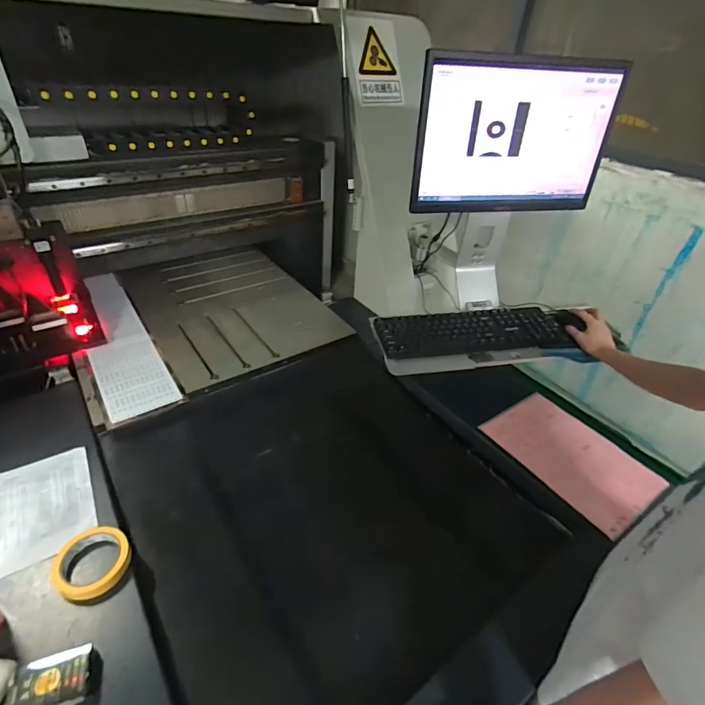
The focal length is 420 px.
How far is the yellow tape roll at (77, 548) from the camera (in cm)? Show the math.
Edges: (51, 565), (130, 565)
Real size ~ 11.7 cm
Apparent size = 130 - 51 = 79 px
Distance from the camera = focal length * real size / apparent size = 420 * 11.7 / 79 = 62.2 cm
